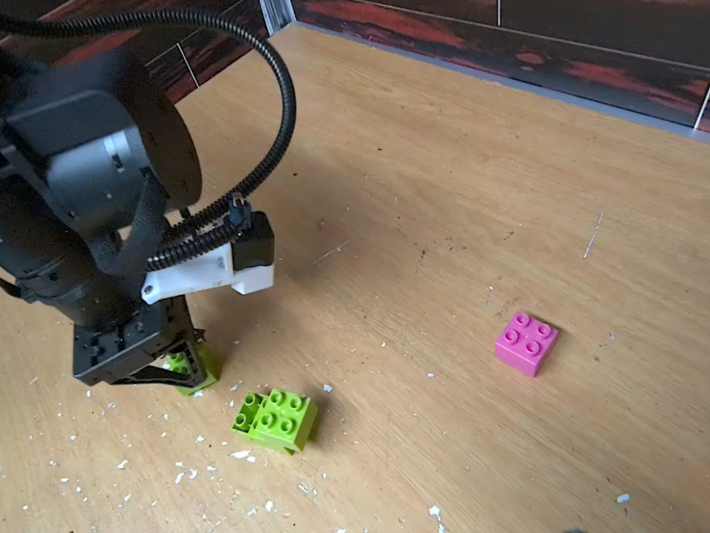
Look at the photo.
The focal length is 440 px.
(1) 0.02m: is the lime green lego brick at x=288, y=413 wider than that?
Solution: Yes.
